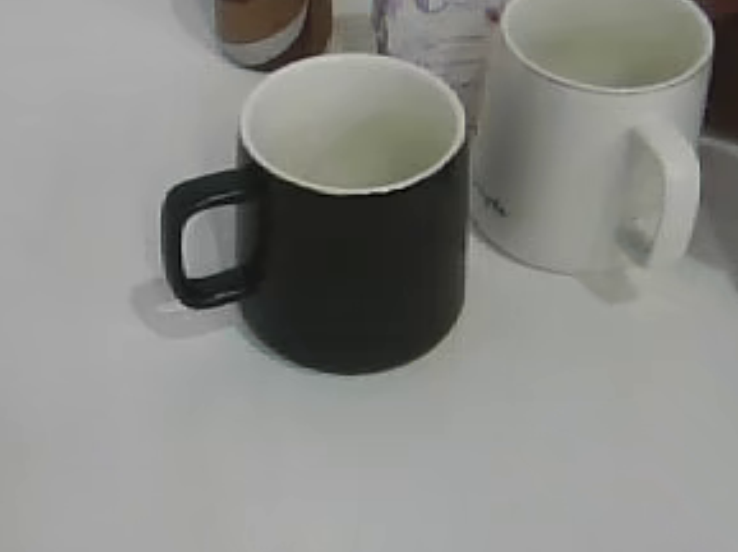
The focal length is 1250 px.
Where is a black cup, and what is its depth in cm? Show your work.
Pixel: (363, 297)
Endpoints: (314, 60), (314, 366)
Size in the image = 366 - 60 = 306 px
Real size ~ 11.6 cm
Distance from the camera = focal length * real size / size in the image = 1250 * 11.6 / 306 = 47.4 cm
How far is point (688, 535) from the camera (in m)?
0.42
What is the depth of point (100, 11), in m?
0.64
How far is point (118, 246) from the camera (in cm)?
52.3
